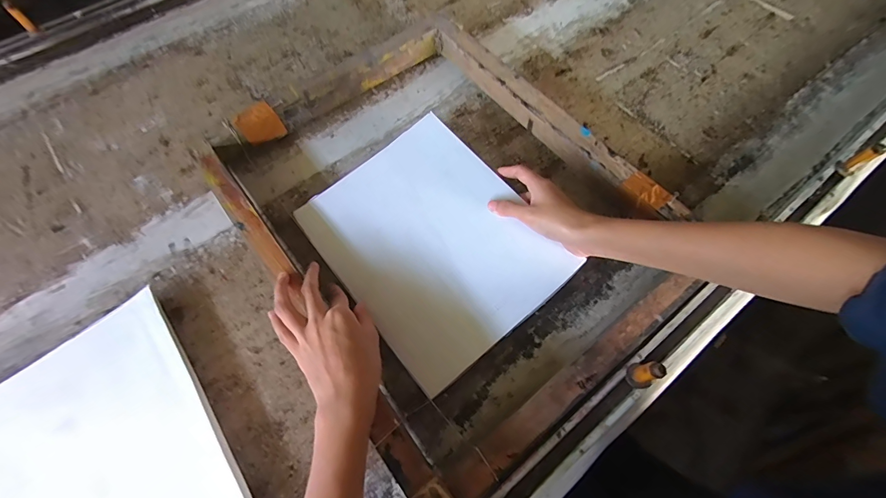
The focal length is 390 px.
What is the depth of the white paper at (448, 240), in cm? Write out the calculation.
Opposite edges: (361, 164), (509, 333)
True size ~ 25.4 cm
Apparent size = sqrt((509 - 361)**2 + (333 - 164)**2) = 225 px
Depth = focal length * true size / apparent size = 390 * 25.4 / 225 = 44.0 cm
